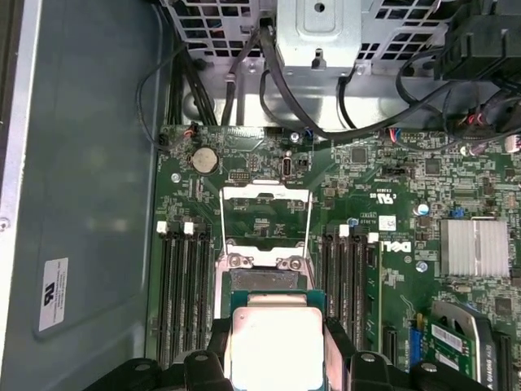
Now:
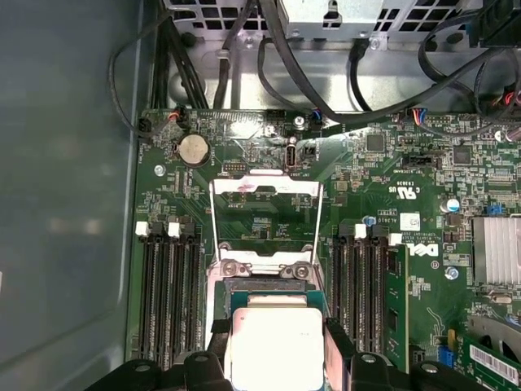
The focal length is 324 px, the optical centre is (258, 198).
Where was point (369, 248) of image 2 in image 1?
[352, 245]
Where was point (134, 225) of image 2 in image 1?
[155, 224]
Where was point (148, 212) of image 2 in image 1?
[166, 213]
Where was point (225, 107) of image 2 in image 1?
[231, 123]
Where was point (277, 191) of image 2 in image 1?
[274, 197]
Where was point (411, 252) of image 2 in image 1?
[388, 249]
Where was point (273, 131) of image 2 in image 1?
[272, 145]
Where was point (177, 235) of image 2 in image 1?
[191, 233]
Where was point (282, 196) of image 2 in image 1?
[279, 201]
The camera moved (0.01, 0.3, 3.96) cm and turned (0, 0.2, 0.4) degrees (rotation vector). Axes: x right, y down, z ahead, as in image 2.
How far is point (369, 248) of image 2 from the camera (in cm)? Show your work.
Match in image 1: (352, 245)
Lens distortion: small
With the camera's turn undone = (352, 245) rotated by (0, -0.2, -0.4) degrees = (351, 244)
Shift in x = 351 - 369 = -18 px
Pixels from centre = 351 - 258 = 93 px
Depth = (focal length · move right - pixels from centre · move ahead) / shift = (324 · 0.01 - 93 · 3.96) / (-18) = (3.24 - 368.28) / (-18) = -365.04 / (-18) = 20.3 cm
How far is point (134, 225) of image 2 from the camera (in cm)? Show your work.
Match in image 1: (155, 224)
Lens distortion: small
With the camera's turn undone = (155, 224) rotated by (0, -0.2, -0.4) degrees = (154, 225)
Shift in x = 154 - 134 = 20 px
Pixels from centre = 154 - 258 = -104 px
Depth = (focal length · move right - pixels from centre · move ahead) / shift = (324 · 0.01 - (-104) · 3.96) / 20 = (3.24 - (-411.84)) / 20 = 415.08 / 20 = 20.8 cm
